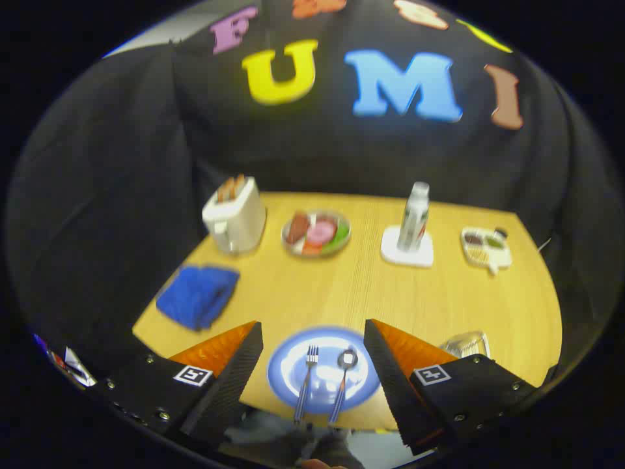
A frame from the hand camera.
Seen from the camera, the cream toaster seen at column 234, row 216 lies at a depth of 22.0 inches.
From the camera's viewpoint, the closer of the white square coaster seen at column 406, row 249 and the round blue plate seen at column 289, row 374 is the round blue plate.
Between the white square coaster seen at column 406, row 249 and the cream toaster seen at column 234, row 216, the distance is 19.2 inches.
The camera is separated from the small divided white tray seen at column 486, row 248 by 20.2 inches.
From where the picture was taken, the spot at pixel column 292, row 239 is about 25.2 inches away.
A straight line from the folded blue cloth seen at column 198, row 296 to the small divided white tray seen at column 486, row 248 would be 33.1 inches long.
